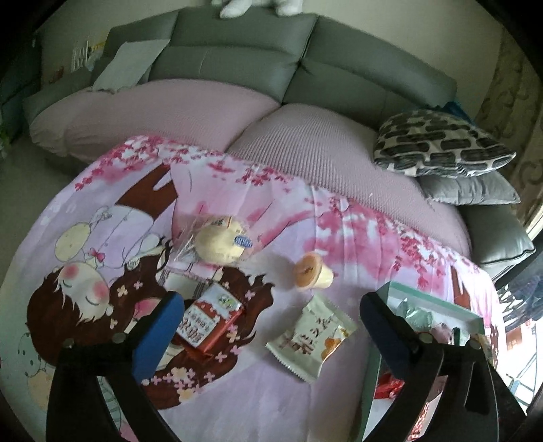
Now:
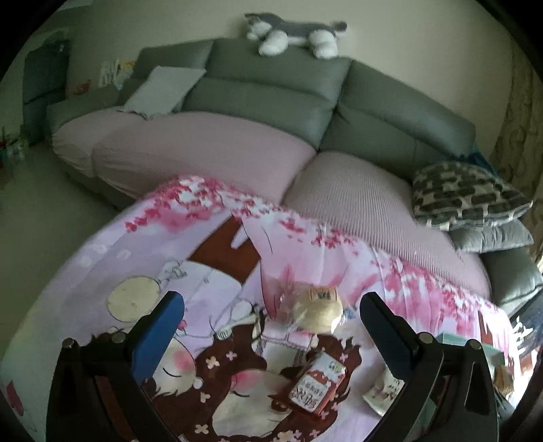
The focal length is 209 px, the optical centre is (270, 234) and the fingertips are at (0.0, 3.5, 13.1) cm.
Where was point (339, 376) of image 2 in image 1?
[231, 312]
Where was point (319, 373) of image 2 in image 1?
[207, 305]
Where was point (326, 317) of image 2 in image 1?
[217, 244]
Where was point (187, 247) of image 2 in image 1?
[117, 194]
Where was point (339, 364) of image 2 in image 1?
[232, 299]
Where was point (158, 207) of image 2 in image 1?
[102, 166]
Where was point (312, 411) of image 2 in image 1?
[196, 346]
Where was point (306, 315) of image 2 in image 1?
[196, 242]
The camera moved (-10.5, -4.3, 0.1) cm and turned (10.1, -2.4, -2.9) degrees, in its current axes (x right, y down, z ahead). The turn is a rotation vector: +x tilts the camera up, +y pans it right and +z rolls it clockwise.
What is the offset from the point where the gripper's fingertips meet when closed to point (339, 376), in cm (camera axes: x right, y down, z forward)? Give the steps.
Same point in image 1: (231, 312)
Lens distortion: too large to triangulate
Depth by eye ≈ 17.0 cm
Right of the camera ≈ 7.2 cm
Down from the camera ≈ 14.7 cm
Offset = (right, down, depth) − fingertips = (7.2, 14.7, 17.0) − (0.0, 3.5, 13.1) = (7.2, 11.2, 3.9) cm
Between the fingers? no
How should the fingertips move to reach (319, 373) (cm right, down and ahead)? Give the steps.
Same point in image 1: (207, 305)
Lens distortion: too large to triangulate
Depth by eye ≈ 17.1 cm
Right of the camera ≈ 4.9 cm
Down from the camera ≈ 13.9 cm
Offset = (right, down, depth) − fingertips = (4.9, 13.9, 17.1) − (0.0, 3.5, 13.1) = (4.9, 10.4, 4.0) cm
Between the fingers? no
